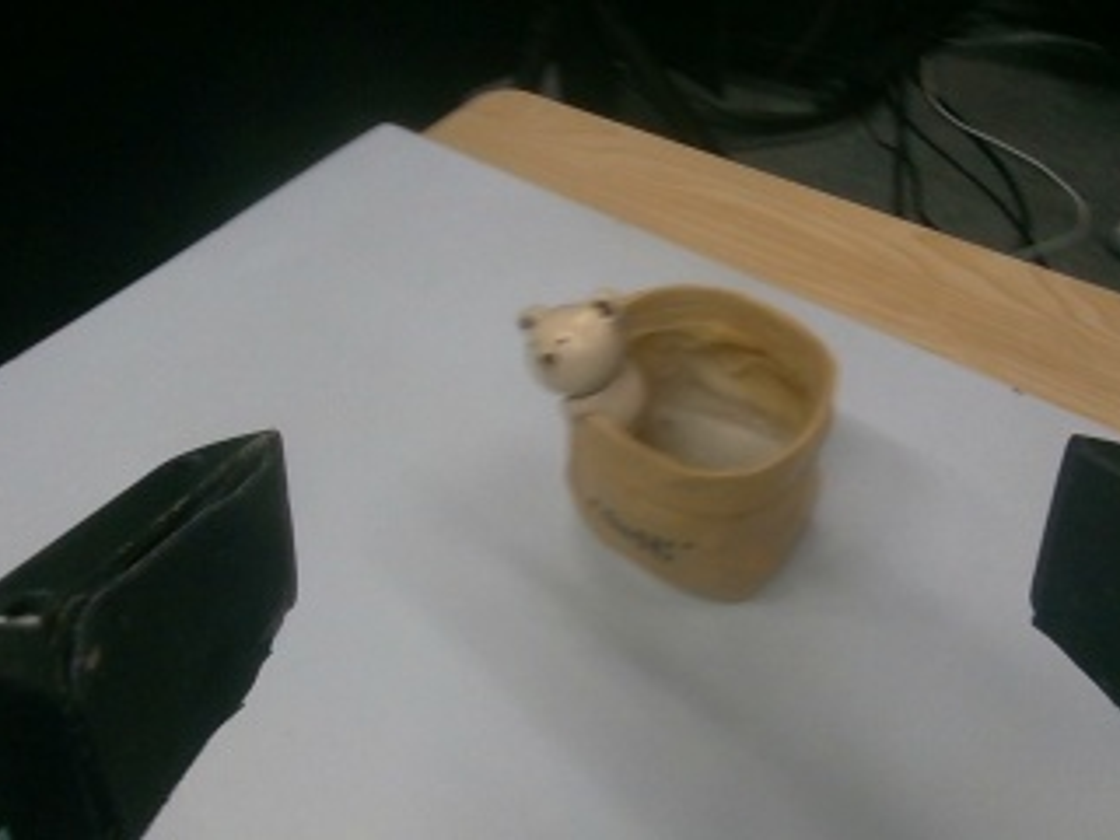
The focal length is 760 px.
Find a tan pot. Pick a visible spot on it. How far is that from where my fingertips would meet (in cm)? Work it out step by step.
Where the fingertips would meet: at (643, 463), depth ~ 11.2 cm
Tan pot: at (691, 481), depth ~ 20.0 cm
Forward = object depth - fingertip depth = 20.0 - 11.2 = 8.8 cm
Right of the fingertips ~ 1.9 cm
Down from the fingertips ~ 1.0 cm
Total distance = sqrt(forward**2 + right**2 + down**2) = sqrt(8.8**2 + 1.9**2 + 1.0**2) = 9.1 cm
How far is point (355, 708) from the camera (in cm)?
24.7
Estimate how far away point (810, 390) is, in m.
0.226
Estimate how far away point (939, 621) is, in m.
0.239
